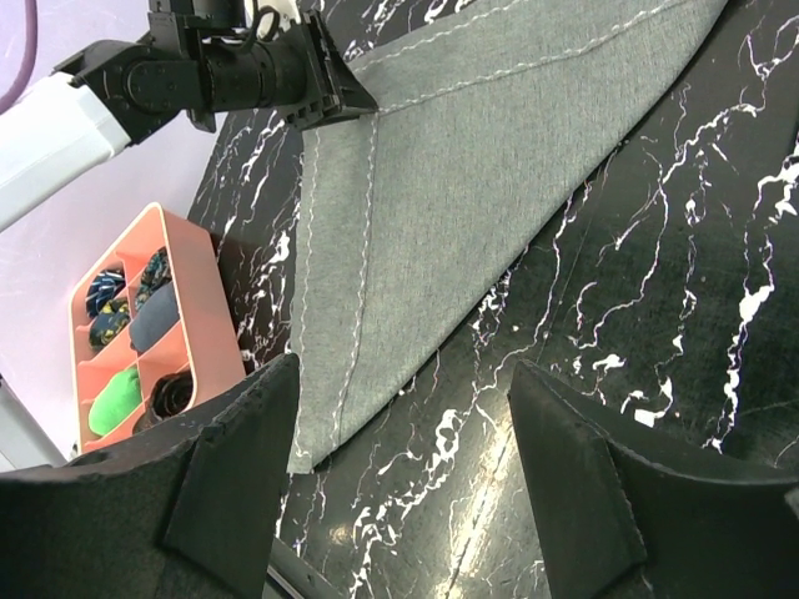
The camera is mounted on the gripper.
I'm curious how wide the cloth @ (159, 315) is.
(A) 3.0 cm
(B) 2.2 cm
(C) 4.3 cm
C
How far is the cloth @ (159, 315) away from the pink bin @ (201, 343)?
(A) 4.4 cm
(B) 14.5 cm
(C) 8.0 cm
C
